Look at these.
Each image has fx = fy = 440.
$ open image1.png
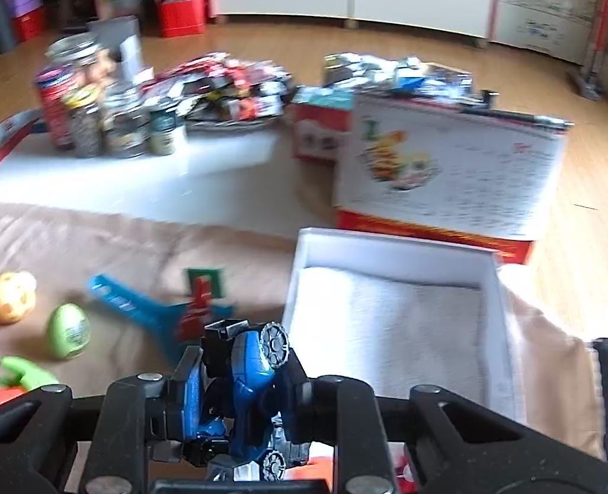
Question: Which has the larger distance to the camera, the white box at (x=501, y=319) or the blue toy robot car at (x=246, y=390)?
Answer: The white box.

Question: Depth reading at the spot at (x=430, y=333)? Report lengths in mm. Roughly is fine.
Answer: Approx. 424 mm.

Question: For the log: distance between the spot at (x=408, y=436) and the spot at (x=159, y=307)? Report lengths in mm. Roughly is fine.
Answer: Approx. 426 mm.

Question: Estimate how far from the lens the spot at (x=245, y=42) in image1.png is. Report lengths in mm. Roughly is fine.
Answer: Approx. 1877 mm.

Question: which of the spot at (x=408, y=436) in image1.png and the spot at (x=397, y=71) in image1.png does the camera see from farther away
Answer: The spot at (x=397, y=71) in image1.png.

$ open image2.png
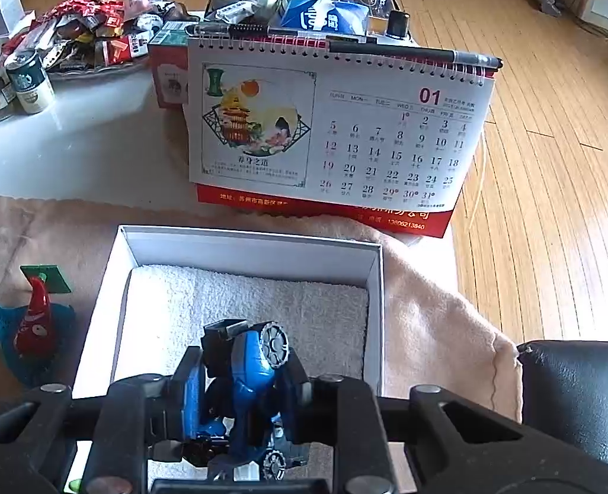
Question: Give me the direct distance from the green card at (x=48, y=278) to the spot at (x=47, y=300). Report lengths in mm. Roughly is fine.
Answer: Approx. 23 mm.

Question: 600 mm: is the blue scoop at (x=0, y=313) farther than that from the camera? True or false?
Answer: False.

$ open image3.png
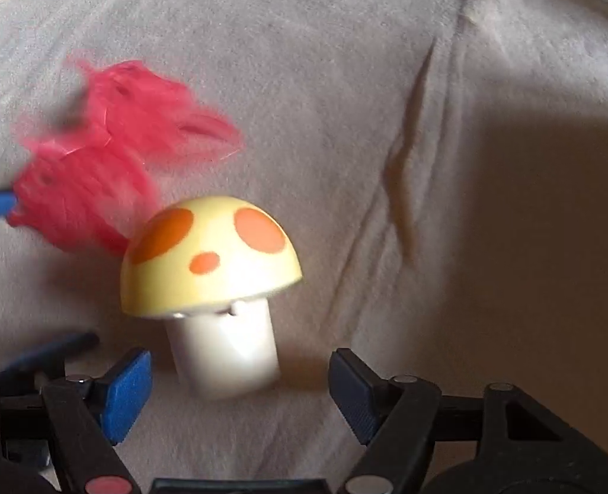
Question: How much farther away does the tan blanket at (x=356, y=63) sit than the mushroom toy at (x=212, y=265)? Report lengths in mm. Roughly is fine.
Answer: Approx. 110 mm.

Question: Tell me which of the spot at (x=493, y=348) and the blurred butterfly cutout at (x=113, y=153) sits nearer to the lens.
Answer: The spot at (x=493, y=348).

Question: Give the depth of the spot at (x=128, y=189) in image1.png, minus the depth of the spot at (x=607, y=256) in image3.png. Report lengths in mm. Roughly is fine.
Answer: 485 mm.

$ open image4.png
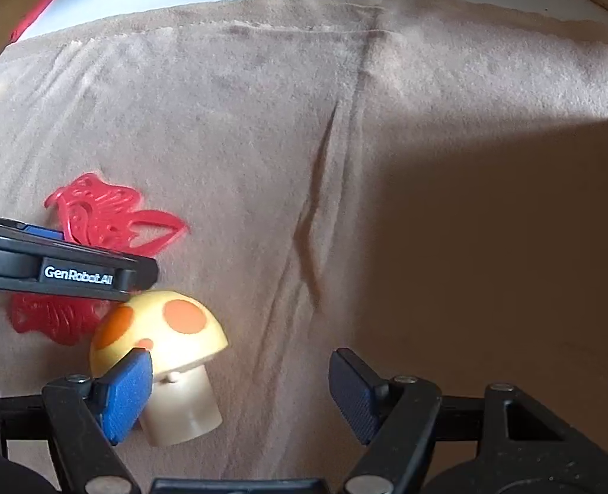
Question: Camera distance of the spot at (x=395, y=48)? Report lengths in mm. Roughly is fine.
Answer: Approx. 280 mm.

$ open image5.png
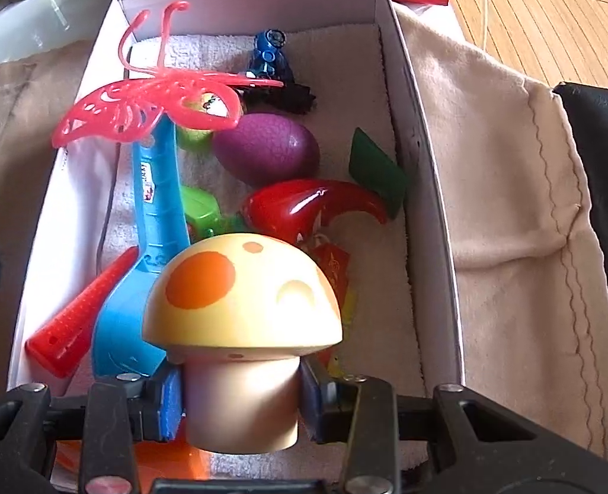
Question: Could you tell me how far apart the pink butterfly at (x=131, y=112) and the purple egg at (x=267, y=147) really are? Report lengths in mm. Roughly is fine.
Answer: Approx. 79 mm.

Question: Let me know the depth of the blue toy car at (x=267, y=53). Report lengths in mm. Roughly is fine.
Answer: Approx. 280 mm.

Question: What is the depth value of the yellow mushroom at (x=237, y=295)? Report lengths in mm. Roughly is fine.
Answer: Approx. 101 mm.

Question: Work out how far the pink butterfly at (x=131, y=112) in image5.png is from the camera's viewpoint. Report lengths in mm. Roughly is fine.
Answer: Approx. 213 mm.

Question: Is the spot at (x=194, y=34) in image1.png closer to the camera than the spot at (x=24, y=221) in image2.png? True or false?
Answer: False.

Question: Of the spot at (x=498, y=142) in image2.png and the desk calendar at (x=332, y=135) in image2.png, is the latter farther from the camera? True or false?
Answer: False.

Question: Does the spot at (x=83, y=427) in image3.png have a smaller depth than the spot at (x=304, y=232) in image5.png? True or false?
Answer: True.

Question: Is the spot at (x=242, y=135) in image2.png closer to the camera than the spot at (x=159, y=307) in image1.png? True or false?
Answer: True.

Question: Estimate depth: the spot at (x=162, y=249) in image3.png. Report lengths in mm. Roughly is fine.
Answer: Approx. 115 mm.

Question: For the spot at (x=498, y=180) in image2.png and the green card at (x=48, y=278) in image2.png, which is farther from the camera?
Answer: The spot at (x=498, y=180) in image2.png.

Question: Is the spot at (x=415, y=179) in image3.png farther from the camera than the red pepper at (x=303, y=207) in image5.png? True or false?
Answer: False.

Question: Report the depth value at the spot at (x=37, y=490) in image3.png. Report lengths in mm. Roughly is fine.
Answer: Approx. 47 mm.

